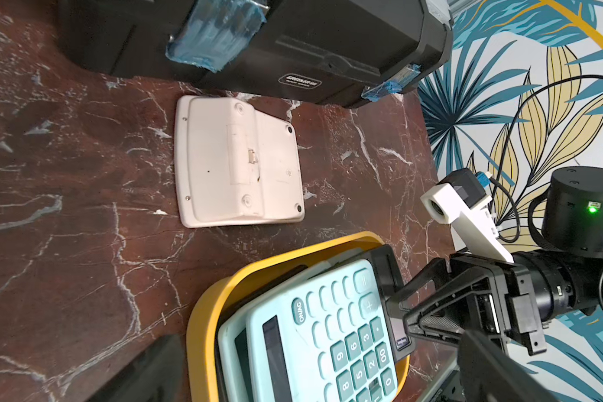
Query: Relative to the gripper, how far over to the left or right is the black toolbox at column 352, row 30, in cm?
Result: Right by 3.0 cm
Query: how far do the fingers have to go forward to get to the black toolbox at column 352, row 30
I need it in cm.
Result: 22.9 cm
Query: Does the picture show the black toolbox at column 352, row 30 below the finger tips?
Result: No
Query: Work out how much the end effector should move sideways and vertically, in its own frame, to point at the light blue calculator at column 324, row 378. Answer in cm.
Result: Right by 0.4 cm / down by 13.9 cm
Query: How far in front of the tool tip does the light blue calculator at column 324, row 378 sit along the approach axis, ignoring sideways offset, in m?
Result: 0.072 m
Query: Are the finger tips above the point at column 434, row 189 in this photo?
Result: No
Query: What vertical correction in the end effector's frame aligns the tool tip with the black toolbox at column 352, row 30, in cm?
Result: Up by 8.2 cm
